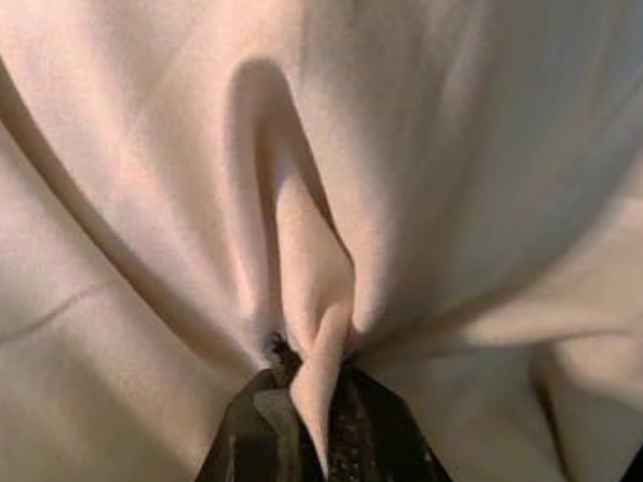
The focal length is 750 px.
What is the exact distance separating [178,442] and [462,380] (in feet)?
0.13

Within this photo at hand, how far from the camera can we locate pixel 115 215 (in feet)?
0.31

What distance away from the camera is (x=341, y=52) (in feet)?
0.26

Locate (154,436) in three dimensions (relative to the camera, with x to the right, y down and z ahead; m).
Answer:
(-0.021, 0.025, 0.090)

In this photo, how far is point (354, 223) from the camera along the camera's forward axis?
0.09m

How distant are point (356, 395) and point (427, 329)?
0.02 m

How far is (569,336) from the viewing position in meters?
0.11

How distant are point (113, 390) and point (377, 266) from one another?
0.120 feet

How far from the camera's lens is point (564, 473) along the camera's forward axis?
0.346 ft

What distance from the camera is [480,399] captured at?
0.330 feet

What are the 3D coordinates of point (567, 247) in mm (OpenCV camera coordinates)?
(33, 1, 105)

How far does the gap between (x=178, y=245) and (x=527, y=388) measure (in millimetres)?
52

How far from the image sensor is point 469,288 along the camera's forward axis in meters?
0.10

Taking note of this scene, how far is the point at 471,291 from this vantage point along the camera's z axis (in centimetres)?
10.1

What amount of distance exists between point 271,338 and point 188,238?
16 mm

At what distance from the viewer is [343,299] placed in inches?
3.53

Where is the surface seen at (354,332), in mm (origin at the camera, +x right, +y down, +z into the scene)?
(4, 11, 91)

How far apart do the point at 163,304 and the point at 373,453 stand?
0.111 ft
